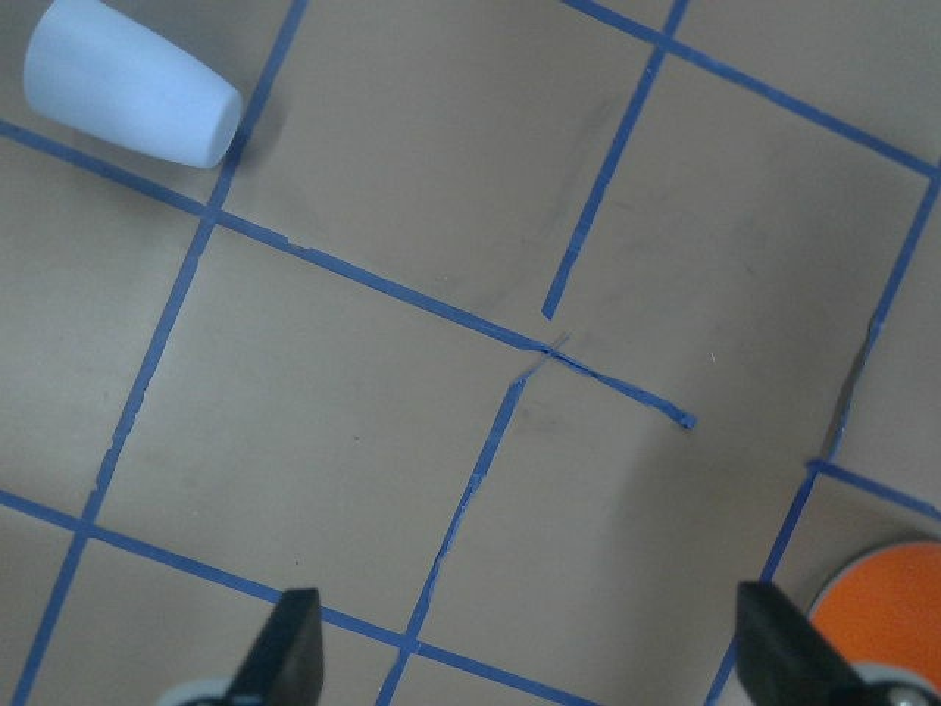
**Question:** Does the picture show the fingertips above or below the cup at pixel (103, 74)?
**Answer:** below

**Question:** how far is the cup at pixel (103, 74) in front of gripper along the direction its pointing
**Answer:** 25 centimetres

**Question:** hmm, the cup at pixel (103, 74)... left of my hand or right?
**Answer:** left

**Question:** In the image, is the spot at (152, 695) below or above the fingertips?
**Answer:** below

